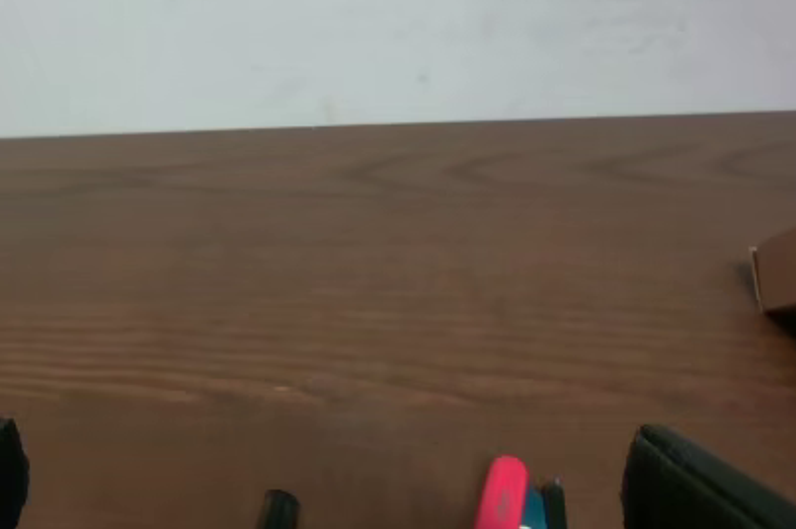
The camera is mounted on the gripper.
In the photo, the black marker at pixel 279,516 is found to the left of the gripper.
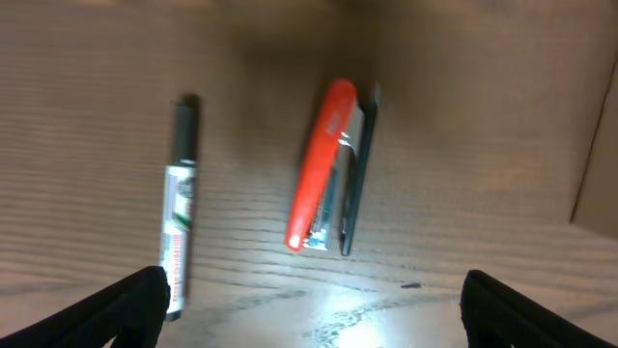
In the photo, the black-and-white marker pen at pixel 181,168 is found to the left of the gripper.
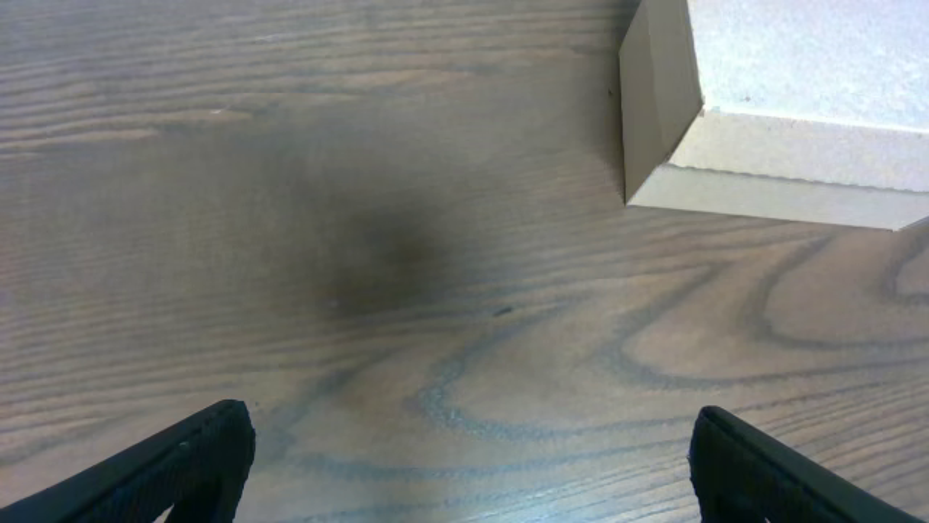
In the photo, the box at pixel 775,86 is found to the right of the gripper.
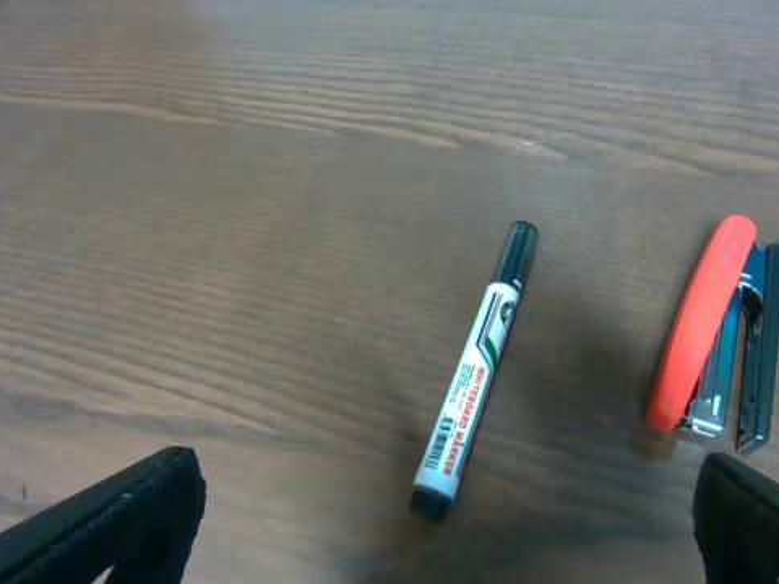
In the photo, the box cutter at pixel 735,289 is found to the right of the gripper.
